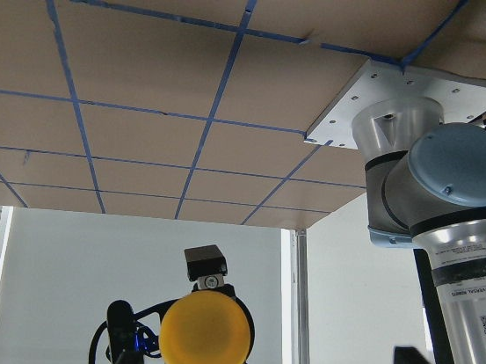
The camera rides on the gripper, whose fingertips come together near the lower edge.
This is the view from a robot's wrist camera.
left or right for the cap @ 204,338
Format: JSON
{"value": "left"}

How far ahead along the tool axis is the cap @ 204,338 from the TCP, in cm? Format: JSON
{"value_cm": 2.3}

